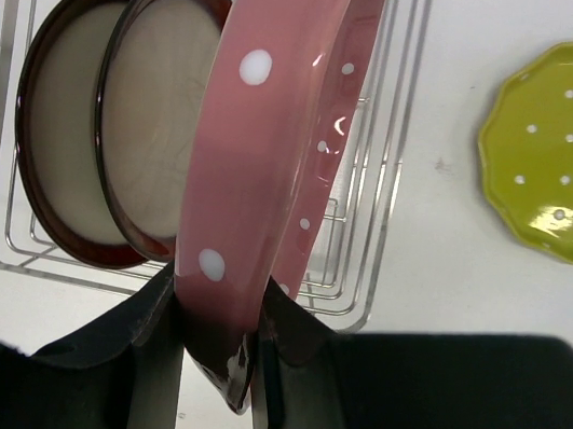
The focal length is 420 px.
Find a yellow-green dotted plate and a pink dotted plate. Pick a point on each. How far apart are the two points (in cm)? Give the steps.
Yellow-green dotted plate: pixel (539, 166), depth ≈ 37.5 cm
Pink dotted plate: pixel (260, 139), depth ≈ 8.8 cm
Gap across the image ≈ 27.1 cm
Depth gap = 37.5 - 8.8 = 28.7 cm
Total distance = √(gap across the image² + depth gap²) = √(27.1² + 28.7²) = 39.5 cm
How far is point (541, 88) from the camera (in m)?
0.371
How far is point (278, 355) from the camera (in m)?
0.068
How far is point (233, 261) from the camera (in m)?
0.097
